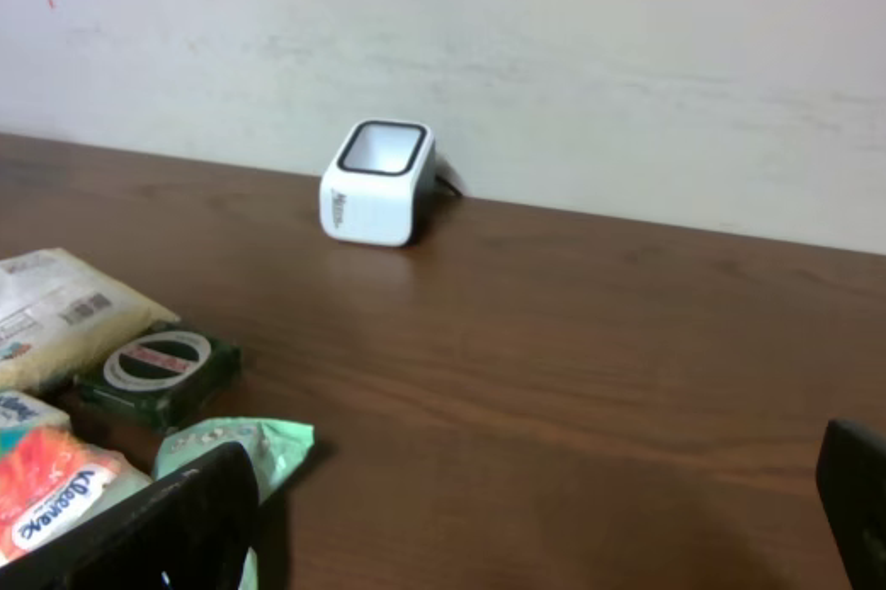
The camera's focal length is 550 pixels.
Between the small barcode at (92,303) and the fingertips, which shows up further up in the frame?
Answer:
the small barcode at (92,303)
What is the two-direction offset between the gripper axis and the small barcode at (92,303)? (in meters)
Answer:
left by 0.276 m, then down by 0.086 m
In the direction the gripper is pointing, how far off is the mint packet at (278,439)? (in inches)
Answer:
5.8 in
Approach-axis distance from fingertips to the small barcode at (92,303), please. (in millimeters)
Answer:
237 mm
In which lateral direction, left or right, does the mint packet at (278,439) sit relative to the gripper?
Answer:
left
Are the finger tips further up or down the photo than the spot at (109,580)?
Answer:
up
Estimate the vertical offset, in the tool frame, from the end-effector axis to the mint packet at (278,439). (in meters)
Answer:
down by 0.118 m
